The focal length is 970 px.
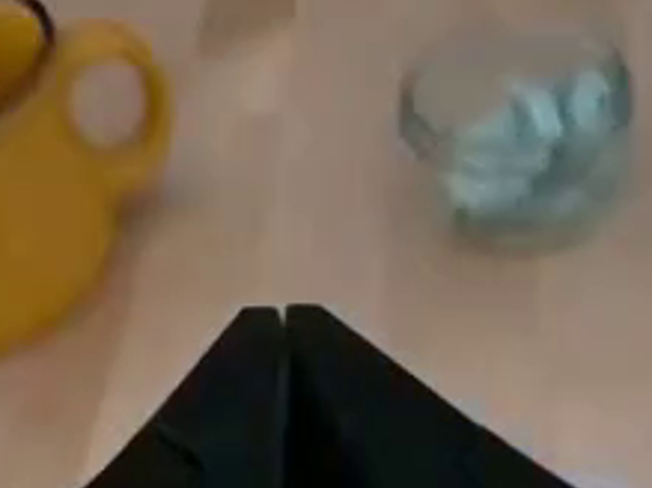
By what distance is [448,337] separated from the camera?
32.7 cm

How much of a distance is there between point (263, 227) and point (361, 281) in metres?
0.050

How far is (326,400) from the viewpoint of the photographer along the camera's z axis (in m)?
0.083

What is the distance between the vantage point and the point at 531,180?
321mm

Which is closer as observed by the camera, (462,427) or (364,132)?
(462,427)

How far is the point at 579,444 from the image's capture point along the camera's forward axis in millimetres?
293

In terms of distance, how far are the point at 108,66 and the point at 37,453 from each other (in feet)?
0.766

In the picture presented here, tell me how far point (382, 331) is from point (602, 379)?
0.226ft

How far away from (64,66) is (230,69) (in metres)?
0.144

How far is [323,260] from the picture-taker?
0.360 meters

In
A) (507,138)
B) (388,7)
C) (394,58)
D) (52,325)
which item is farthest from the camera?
(388,7)

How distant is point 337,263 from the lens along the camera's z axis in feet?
1.173

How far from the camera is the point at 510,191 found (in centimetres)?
32.5

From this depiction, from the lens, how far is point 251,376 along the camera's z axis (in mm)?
85

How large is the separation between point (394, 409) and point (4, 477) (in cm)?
26.5

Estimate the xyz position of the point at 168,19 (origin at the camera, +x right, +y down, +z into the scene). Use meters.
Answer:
(-0.085, -0.121, 0.506)

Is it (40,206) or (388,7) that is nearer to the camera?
(40,206)

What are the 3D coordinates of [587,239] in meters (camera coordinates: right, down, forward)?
(0.086, -0.002, 0.346)

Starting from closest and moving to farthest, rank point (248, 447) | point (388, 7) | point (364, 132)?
point (248, 447)
point (364, 132)
point (388, 7)

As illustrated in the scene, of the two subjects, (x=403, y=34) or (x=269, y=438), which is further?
(x=403, y=34)

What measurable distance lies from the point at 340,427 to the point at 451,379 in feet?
0.794

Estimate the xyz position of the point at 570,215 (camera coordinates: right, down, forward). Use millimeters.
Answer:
(80, -10, 343)

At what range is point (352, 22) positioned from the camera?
1.537ft
